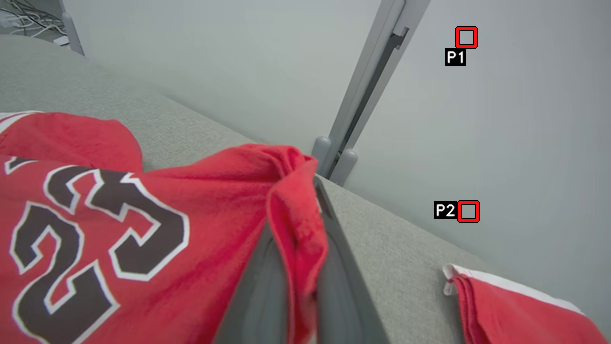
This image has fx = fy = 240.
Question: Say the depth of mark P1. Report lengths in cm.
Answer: 34.1

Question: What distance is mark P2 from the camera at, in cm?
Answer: 49.4

